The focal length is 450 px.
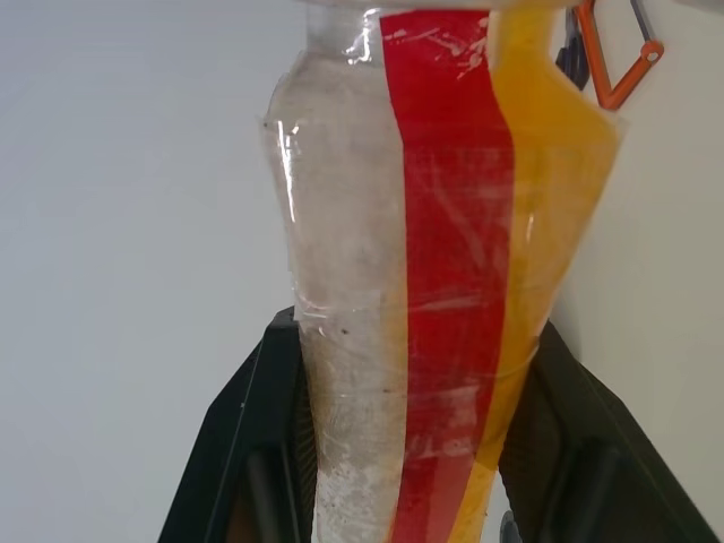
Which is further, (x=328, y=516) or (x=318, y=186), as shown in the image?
(x=328, y=516)

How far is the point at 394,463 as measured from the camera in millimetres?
73

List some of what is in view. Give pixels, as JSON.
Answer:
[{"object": "bottle", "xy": [417, 260]}]

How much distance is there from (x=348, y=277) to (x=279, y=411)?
21mm

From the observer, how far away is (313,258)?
6.3cm

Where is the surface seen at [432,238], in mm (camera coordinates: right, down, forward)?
(9, -5, 58)

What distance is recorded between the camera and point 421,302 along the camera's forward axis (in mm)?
61

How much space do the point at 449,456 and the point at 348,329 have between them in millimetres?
28

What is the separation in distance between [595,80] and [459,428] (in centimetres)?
42.6

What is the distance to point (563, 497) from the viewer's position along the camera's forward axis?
62 mm

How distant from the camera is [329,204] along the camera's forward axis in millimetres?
60

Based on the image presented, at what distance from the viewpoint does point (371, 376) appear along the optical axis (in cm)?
6.6

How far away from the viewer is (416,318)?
62mm

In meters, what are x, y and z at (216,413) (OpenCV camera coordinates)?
(-0.021, 0.020, 0.064)

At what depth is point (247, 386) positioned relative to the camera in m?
0.067

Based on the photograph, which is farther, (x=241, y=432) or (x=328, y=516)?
(x=328, y=516)

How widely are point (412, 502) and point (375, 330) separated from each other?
0.036 meters
